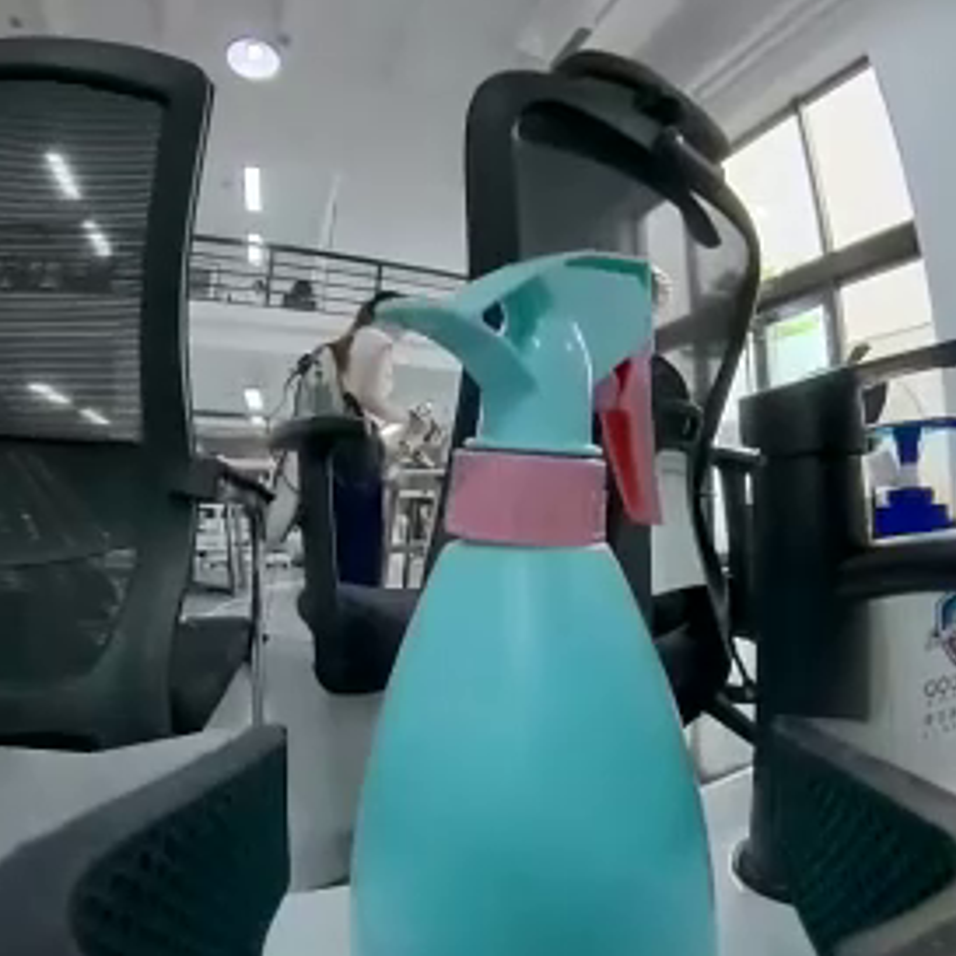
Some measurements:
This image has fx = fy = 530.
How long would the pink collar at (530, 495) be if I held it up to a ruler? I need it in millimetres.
It's about 25 millimetres long.
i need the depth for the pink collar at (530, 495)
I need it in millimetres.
82 millimetres, roughly.
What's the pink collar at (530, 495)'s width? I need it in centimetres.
Around 1.4 centimetres, I'd say.
